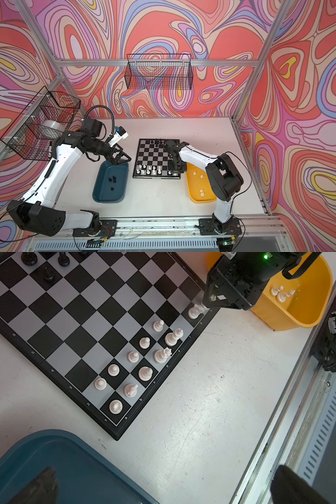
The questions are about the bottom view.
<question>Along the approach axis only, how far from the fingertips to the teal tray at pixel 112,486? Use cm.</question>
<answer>13.6 cm.</answer>
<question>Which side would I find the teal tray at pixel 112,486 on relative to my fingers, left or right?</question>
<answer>Left.</answer>
